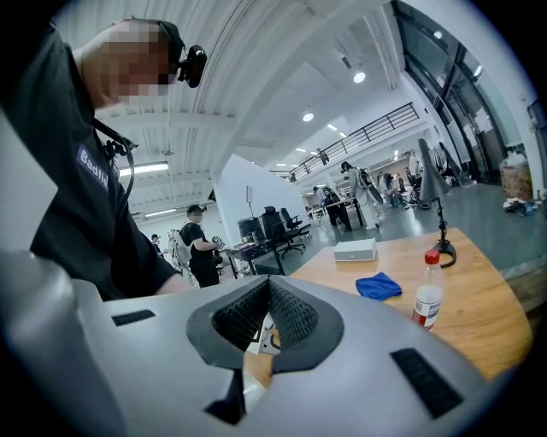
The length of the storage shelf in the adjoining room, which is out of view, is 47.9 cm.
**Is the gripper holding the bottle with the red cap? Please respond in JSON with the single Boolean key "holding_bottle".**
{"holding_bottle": false}

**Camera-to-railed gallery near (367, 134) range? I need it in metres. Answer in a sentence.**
The distance between the lens and the railed gallery near (367, 134) is 3.61 m.

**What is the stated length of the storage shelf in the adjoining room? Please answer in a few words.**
It is 47.9 cm.

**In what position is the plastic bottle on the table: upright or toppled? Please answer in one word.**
Upright

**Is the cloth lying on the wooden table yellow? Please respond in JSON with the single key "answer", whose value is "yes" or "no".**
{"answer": "no"}

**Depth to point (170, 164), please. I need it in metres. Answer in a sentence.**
The range from the camera to point (170, 164) is 2.16 m.

